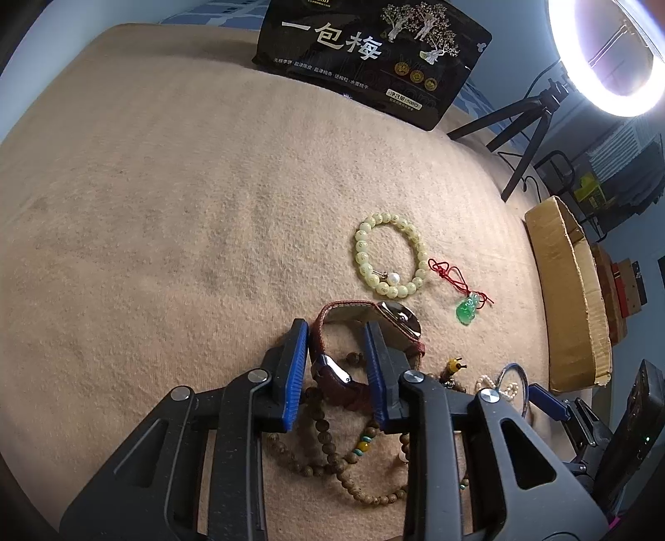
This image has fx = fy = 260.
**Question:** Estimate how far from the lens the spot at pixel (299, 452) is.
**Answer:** 101 mm

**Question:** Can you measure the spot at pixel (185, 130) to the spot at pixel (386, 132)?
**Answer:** 190 mm

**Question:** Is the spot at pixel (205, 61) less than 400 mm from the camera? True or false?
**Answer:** true

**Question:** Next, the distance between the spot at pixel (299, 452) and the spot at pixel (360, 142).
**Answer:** 233 mm

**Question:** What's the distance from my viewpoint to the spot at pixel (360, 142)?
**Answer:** 211 mm

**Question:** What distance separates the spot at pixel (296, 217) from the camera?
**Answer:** 154 mm

